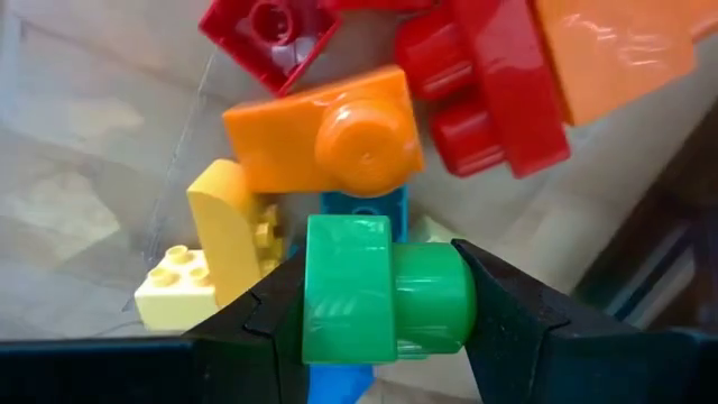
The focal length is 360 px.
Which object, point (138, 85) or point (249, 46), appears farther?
point (138, 85)

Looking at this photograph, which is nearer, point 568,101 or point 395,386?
point 568,101

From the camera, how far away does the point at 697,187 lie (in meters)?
0.145

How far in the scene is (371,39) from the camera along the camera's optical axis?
132 millimetres

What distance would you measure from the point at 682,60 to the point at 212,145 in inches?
6.50

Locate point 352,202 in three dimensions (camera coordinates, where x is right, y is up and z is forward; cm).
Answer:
(-0.2, -0.1, 14.1)

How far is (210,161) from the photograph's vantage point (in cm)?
15.6

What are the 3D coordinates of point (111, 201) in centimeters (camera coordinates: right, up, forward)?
(-11.1, 0.0, 16.4)

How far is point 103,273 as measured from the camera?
0.181 metres

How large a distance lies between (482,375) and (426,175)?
0.304 ft

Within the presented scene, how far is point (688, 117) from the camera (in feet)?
0.494

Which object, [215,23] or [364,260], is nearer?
[364,260]

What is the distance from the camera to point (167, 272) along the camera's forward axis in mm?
152

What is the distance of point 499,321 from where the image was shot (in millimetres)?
74

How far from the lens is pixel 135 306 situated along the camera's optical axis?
19.1 cm

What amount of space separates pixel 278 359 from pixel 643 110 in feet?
0.557

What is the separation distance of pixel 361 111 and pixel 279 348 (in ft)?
0.202

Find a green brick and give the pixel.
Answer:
(350, 285)
